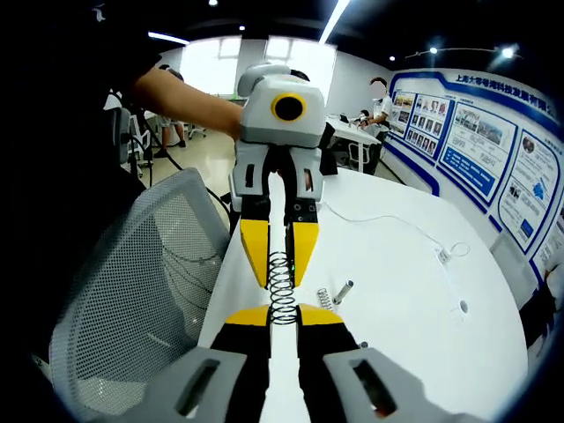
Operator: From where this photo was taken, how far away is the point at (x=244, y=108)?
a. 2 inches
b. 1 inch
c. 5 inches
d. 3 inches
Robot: c
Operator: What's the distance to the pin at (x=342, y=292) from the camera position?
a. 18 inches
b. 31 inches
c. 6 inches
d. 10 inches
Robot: d
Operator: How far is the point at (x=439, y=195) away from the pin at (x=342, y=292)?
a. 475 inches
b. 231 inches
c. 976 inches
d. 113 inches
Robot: d
